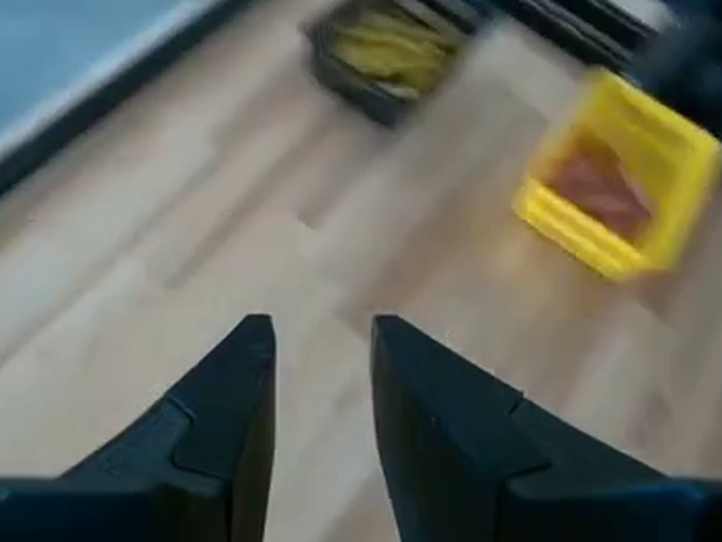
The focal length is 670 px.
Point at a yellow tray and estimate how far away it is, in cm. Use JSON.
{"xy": [671, 155], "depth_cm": 56.0}
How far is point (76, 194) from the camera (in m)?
0.497
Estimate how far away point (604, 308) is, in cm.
51.3
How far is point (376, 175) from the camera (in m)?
0.543
